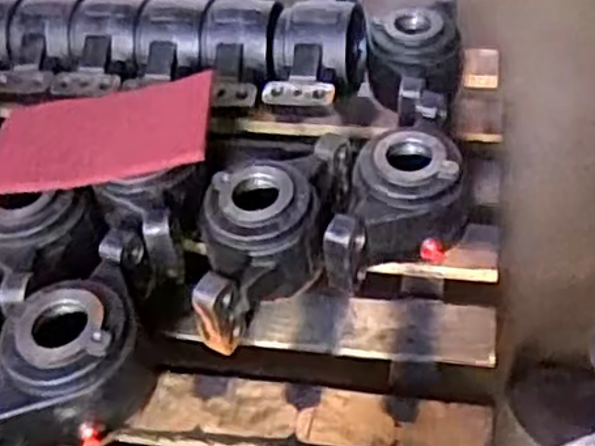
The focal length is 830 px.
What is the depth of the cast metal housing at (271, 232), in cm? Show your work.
Edges: (347, 139), (212, 350)
Real span: about 24.2 cm
Span in the image = sqrt((347 - 212)^2 + (350 - 139)^2) = 250 px
Distance = focal length * real span / span in the image = 830 * 24.2 / 250 = 80.3 cm
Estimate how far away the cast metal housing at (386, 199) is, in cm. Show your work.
Edges: (446, 135), (333, 286)
Real span: about 18.6 cm
Span in the image = sqrt((446 - 333)^2 + (286 - 135)^2) = 189 px
Distance = focal length * real span / span in the image = 830 * 18.6 / 189 = 81.7 cm
